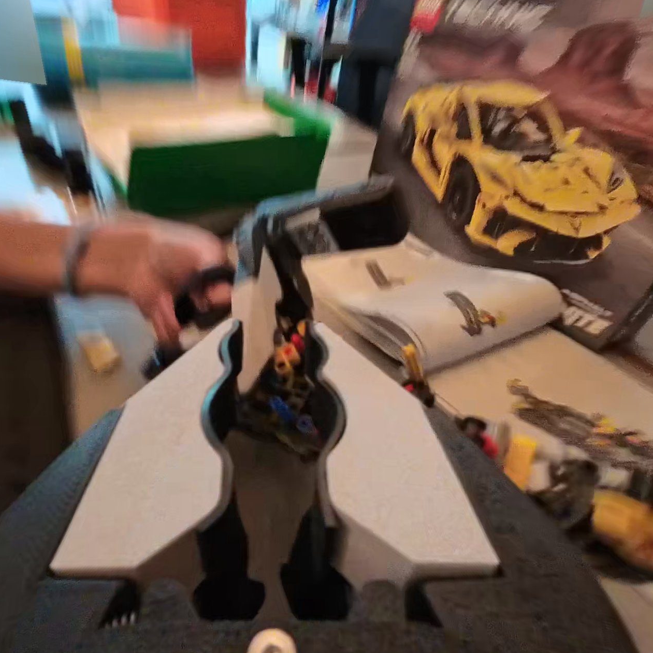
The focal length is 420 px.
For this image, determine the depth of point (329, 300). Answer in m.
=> 0.453 meters
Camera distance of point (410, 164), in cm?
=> 58.3 centimeters
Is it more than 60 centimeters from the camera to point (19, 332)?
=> No
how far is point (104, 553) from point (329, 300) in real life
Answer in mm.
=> 401 millimeters
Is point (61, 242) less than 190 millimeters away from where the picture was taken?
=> No
